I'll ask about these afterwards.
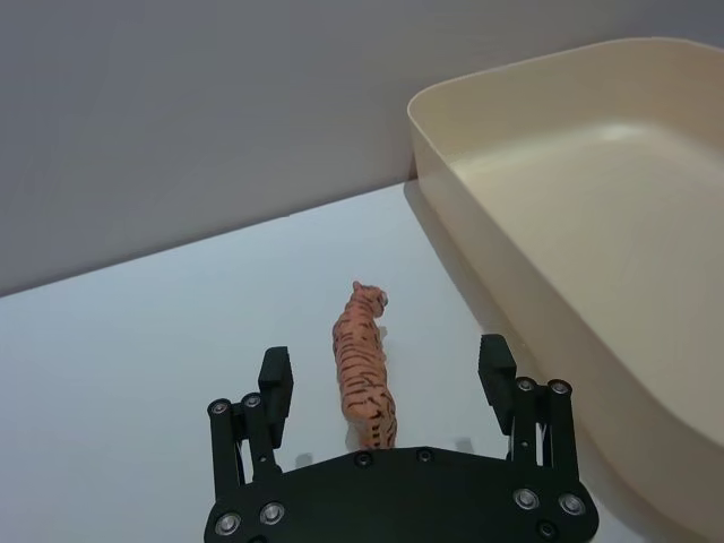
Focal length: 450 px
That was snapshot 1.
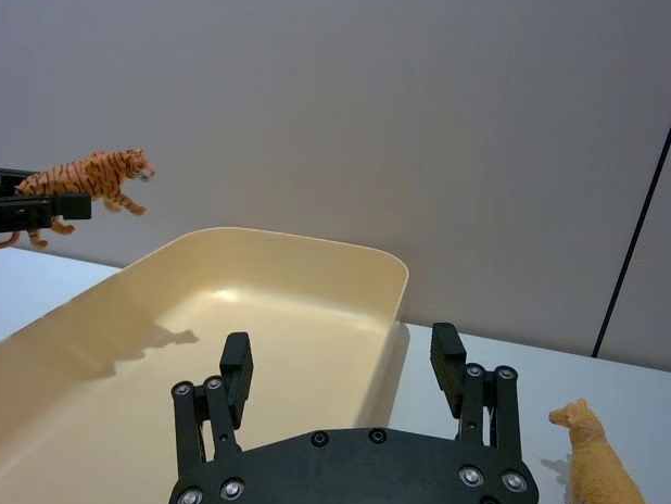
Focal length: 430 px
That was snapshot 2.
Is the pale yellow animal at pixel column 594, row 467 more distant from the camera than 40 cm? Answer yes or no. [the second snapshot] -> no
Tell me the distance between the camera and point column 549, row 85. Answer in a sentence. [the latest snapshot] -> The picture puts point column 549, row 85 at a depth of 33.0 cm.
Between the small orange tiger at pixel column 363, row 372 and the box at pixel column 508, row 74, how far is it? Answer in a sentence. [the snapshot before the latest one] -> The actual distance between the box at pixel column 508, row 74 and the small orange tiger at pixel column 363, row 372 is close to 29.2 cm.
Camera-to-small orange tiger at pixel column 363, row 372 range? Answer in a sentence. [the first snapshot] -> The z-distance from the camera to the small orange tiger at pixel column 363, row 372 is 21.1 cm.
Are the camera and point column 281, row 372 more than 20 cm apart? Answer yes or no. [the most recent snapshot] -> yes
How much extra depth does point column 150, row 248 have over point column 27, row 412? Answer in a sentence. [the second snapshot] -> Taking point column 27, row 412 as the reference, point column 150, row 248 is farther away by 22.0 cm.
